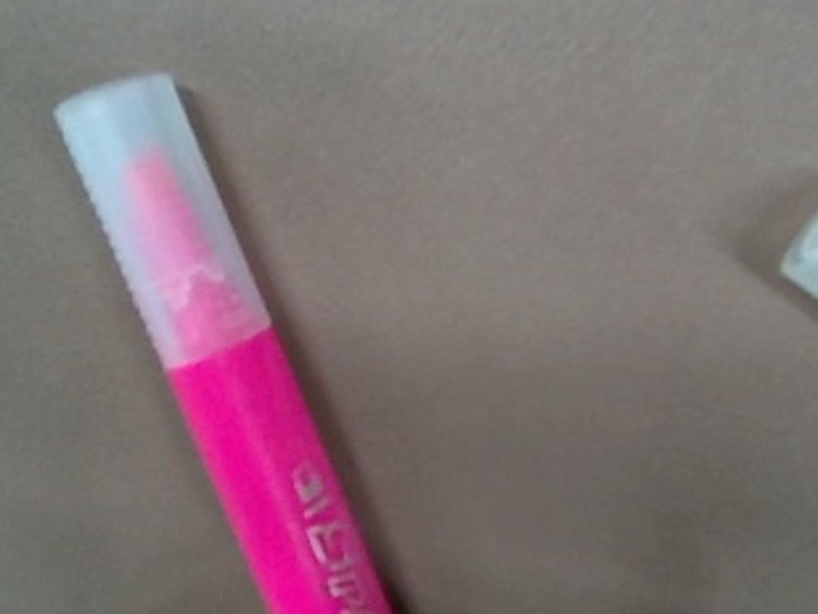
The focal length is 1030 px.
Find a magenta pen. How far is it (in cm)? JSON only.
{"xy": [128, 131], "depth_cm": 13.0}
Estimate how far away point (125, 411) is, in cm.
14.5
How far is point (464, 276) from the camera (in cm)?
13.7
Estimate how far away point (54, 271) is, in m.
0.142
